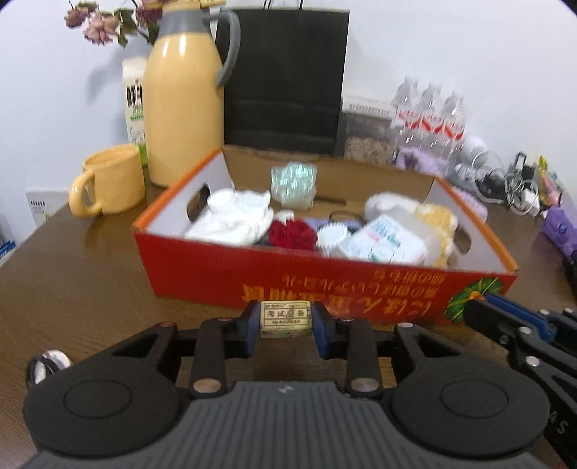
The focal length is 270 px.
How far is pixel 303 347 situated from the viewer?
19.7 cm

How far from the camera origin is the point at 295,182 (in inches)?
13.35

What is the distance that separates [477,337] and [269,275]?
21.2cm

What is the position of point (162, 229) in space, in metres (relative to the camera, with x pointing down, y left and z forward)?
(-0.010, 0.110, 0.220)

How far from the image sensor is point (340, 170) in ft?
1.23

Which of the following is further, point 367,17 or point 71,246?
point 367,17

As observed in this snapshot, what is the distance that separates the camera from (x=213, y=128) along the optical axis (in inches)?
15.72

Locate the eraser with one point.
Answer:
(286,319)

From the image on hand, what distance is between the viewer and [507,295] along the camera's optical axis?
0.25m

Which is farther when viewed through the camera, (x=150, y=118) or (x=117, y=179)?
(x=150, y=118)

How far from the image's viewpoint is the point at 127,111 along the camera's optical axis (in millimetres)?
423

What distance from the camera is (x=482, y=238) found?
0.24 m

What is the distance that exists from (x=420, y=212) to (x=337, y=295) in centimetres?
16.4

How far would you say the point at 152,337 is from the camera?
85mm

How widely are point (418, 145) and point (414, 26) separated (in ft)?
0.99

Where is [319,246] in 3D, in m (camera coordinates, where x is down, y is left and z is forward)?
(0.005, -0.033, 0.272)

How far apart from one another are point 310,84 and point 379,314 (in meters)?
0.43
